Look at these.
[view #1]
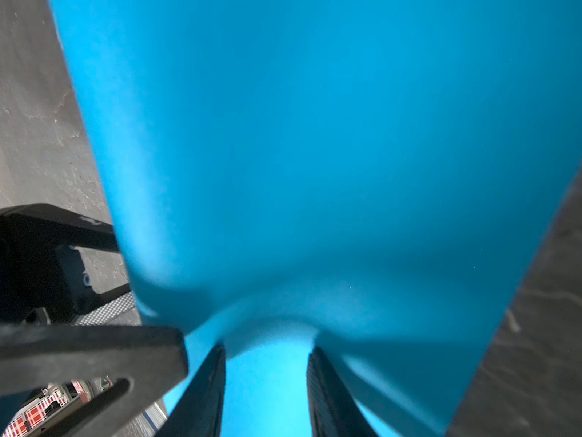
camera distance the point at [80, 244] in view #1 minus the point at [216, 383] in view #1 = 29 millimeters
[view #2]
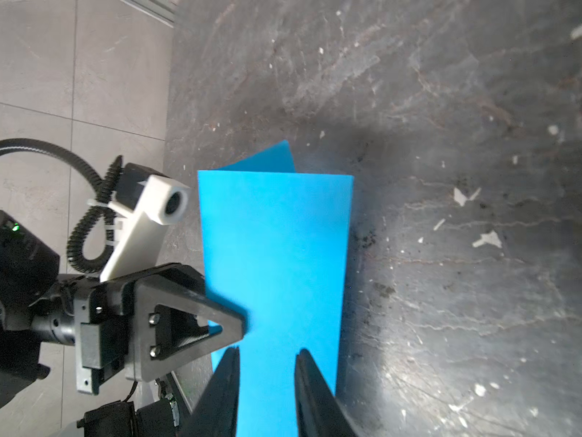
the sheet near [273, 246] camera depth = 155 millimeters
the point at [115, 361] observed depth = 158 millimeters
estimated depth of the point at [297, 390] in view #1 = 91 millimeters
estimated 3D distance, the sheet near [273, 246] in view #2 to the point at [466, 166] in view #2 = 116 millimeters
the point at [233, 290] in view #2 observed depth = 164 millimeters
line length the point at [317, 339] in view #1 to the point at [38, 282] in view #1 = 128 millimeters
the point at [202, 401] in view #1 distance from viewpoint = 65 millimeters
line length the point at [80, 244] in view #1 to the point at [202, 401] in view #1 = 91 millimeters
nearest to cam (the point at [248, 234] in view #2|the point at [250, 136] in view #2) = The point at [248, 234] in view #2
